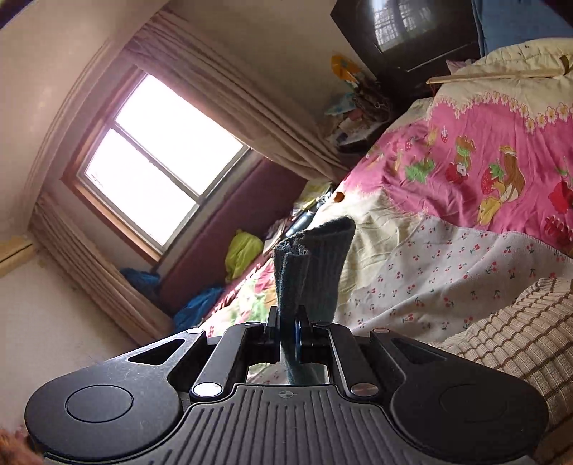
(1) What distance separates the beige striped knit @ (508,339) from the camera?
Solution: 173 mm.
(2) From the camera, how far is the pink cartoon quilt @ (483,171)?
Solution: 366 mm.
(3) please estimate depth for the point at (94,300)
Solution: 2050 mm.
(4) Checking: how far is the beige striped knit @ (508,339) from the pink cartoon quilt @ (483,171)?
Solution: 325 mm.
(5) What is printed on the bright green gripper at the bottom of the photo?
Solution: The gripper is black, not bright green, and no printing can be made out on it.
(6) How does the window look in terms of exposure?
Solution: The window is overexposed, so its panes look almost pure white.
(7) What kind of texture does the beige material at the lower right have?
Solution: It has a ribbed, ridged texture with lines running along it.
